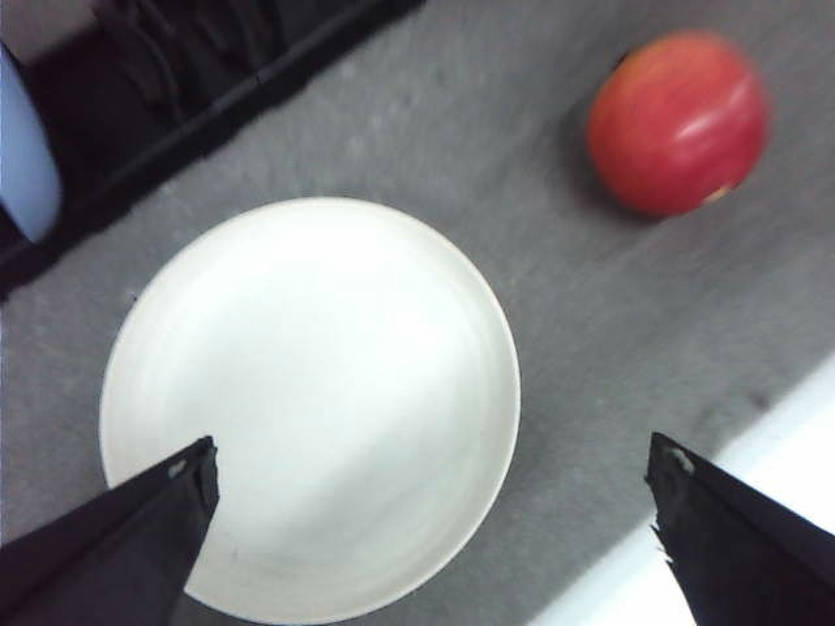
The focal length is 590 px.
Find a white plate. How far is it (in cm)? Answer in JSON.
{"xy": [322, 335], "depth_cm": 31.6}
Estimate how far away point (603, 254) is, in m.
0.32
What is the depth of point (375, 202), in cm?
34.1
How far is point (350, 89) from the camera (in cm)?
36.2
